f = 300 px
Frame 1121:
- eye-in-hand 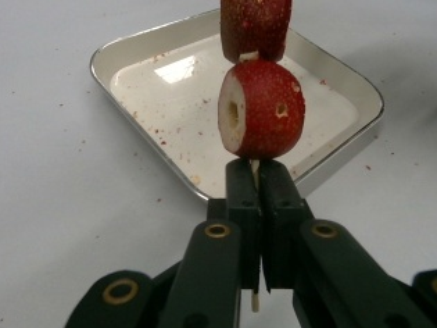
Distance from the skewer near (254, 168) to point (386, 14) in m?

approx 0.32 m

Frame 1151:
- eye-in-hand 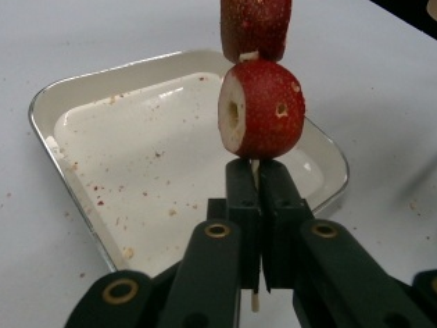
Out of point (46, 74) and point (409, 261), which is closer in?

Pretty sure it's point (409, 261).

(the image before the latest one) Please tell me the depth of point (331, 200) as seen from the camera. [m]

Its depth is about 0.17 m.

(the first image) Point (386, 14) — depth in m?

Around 0.32 m.

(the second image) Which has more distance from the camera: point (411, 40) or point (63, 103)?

Point (411, 40), it's more distant.

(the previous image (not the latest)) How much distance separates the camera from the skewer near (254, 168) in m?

0.10 m, roughly.

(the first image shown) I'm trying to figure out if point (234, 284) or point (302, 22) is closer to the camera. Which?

Point (234, 284) is closer.

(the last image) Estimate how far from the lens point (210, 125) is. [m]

I'd estimate 0.21 m.

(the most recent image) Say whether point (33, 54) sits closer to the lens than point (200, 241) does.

No.

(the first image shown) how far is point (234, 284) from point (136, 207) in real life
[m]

Close to 0.11 m.

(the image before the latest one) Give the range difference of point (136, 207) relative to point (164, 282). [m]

Roughly 0.09 m farther from the camera.

